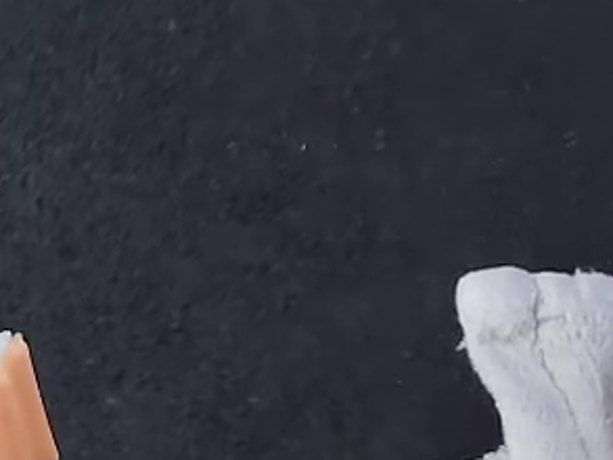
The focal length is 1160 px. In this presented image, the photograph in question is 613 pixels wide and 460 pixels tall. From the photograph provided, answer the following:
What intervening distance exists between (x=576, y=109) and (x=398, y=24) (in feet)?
0.13

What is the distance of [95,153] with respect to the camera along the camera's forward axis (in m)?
0.23

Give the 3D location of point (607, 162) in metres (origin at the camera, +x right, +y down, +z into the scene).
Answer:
(0.059, -0.013, 0.223)

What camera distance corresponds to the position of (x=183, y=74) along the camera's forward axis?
22.9 cm

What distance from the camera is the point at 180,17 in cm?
23.1

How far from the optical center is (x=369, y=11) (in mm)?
231

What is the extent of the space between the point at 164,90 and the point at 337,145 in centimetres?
3.7

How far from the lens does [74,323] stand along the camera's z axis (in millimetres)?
219

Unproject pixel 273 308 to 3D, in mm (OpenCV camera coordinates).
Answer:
(-7, 15, 218)

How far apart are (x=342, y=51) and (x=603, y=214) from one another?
0.06 meters

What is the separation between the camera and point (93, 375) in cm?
21.6

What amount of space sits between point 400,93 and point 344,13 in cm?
2.0

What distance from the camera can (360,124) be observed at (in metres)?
0.23

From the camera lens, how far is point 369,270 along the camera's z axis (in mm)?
219

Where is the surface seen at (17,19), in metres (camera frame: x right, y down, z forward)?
(-0.063, -0.043, 0.232)

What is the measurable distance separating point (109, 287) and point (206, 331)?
0.068 ft

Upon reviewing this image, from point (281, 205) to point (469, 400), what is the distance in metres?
0.05

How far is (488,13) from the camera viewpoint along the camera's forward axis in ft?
0.76
